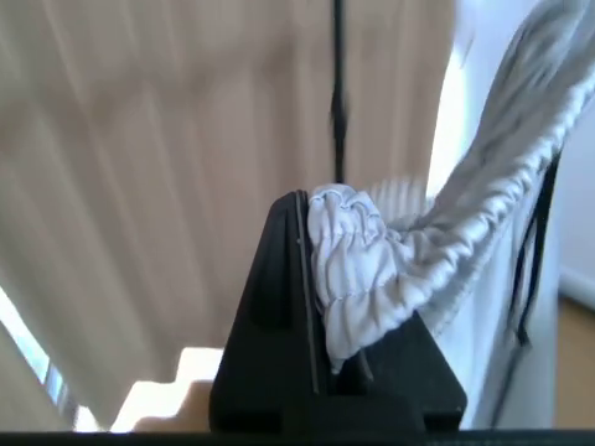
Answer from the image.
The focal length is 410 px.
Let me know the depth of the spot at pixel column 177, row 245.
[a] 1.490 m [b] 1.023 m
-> b
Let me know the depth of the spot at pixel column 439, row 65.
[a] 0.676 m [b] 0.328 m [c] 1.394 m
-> c
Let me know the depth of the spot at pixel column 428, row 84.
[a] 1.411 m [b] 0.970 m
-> a
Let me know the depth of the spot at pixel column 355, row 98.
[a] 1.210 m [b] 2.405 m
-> a
